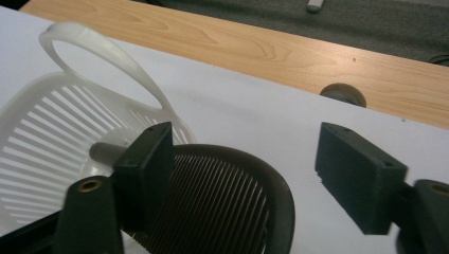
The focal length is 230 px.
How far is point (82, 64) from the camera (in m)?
0.298
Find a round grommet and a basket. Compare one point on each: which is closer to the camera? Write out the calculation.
Round grommet: at (342, 94), depth ≈ 26.5 cm
Basket: at (48, 131), depth ≈ 18.0 cm
Compare the depths: 18.0 < 26.5
Closer: basket
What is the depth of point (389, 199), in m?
0.065
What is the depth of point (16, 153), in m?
0.160
